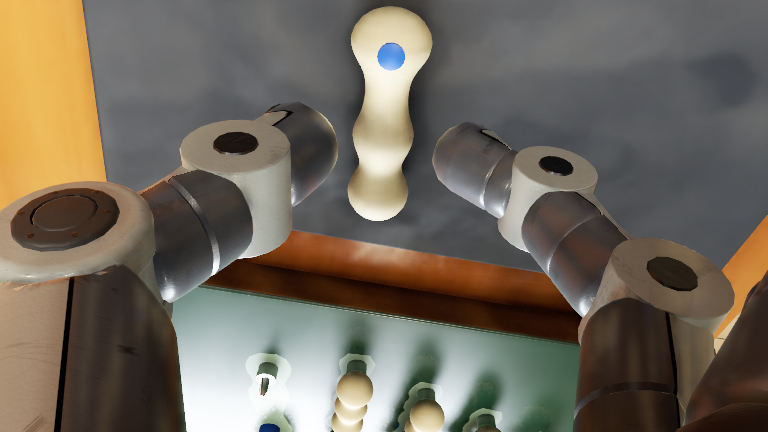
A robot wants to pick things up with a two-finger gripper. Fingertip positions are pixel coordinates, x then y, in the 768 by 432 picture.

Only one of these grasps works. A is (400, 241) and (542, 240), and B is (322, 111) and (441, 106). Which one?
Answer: B

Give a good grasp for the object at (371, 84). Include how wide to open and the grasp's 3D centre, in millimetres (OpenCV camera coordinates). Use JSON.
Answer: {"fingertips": [[325, 109], [442, 116]], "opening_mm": 42, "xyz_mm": [0, -37, 189]}

